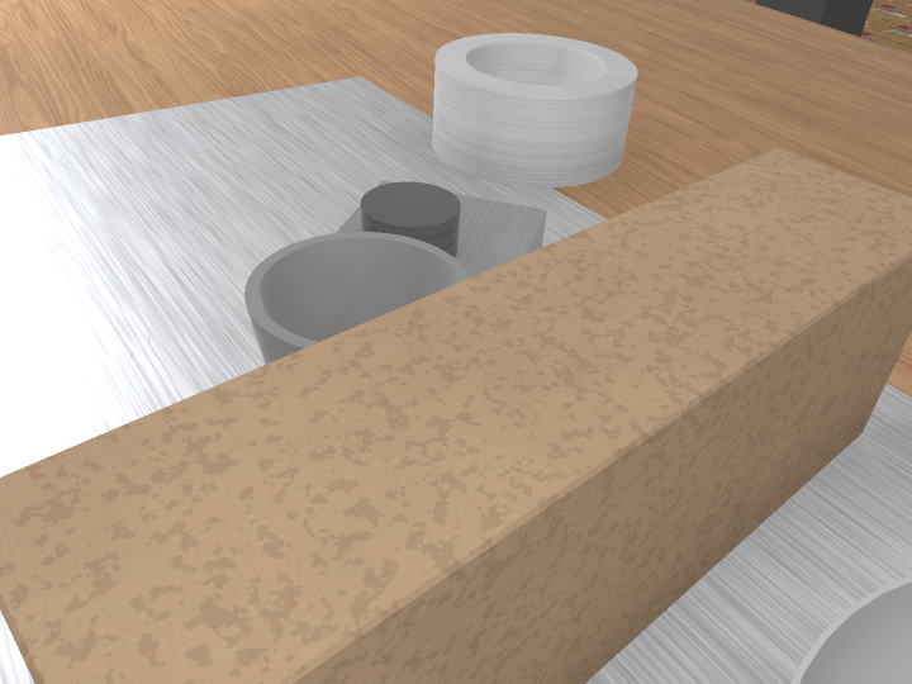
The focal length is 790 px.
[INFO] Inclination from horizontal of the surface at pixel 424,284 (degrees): 81 degrees
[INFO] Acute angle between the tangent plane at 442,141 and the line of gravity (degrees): 0 degrees
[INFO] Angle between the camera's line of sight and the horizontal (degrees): 36 degrees
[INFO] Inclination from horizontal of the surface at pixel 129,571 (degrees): 0 degrees
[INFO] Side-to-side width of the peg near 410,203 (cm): 3.4 cm
